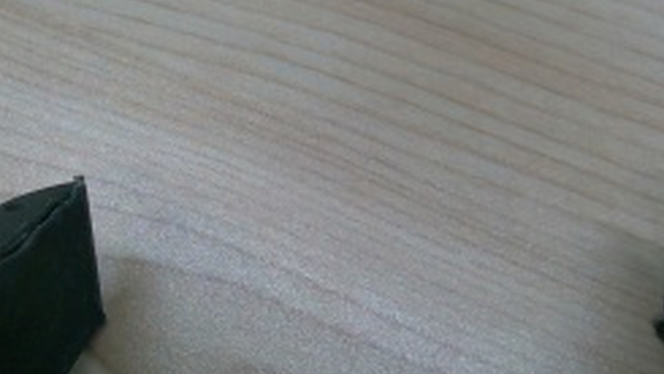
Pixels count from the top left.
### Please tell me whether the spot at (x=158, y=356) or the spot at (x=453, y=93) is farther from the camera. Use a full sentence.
Looking at the spot at (x=158, y=356) and the spot at (x=453, y=93), the one further back is the spot at (x=453, y=93).

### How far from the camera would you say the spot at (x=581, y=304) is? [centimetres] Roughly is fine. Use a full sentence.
The spot at (x=581, y=304) has a depth from the camera of 10 centimetres.

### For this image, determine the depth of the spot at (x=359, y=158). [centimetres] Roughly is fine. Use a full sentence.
The depth at the spot at (x=359, y=158) is 11 centimetres.

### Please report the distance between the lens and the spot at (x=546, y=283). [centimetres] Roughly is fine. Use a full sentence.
The z-distance from the camera to the spot at (x=546, y=283) is 10 centimetres.

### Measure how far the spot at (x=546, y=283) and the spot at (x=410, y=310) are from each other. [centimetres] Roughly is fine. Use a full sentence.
Between the spot at (x=546, y=283) and the spot at (x=410, y=310), the distance is 2 centimetres.

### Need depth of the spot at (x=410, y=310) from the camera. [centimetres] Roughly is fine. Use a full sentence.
The distance from the camera to the spot at (x=410, y=310) is 10 centimetres.

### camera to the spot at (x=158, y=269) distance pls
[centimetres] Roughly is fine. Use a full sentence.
Relative to the camera, the spot at (x=158, y=269) sits at a depth of 10 centimetres.

